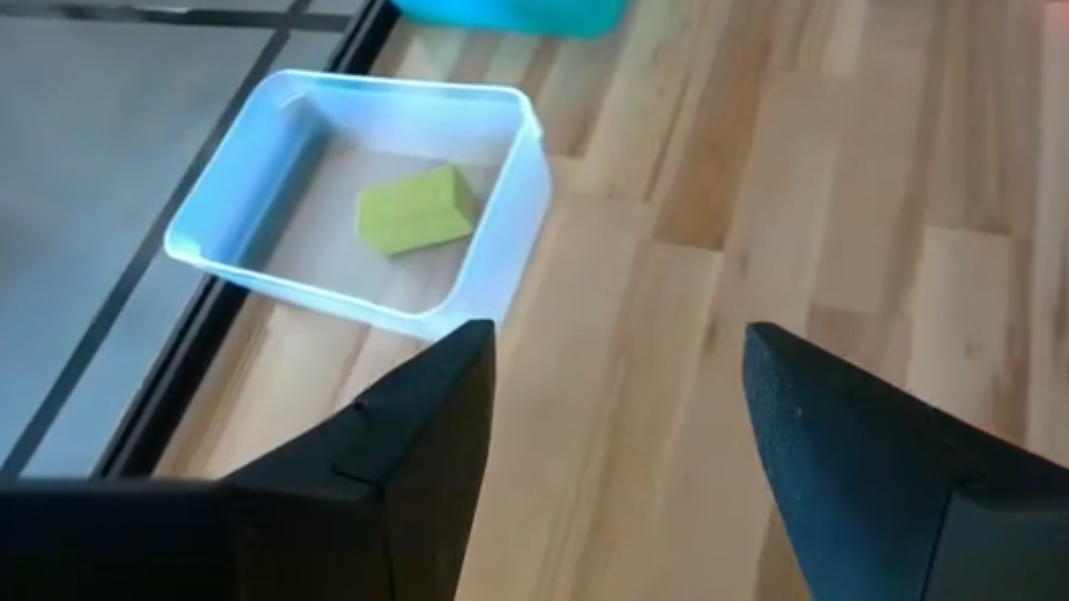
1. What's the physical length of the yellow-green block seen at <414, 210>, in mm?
67
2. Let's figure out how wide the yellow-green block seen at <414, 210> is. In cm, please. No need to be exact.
4
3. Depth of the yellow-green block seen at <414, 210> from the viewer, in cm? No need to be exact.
36
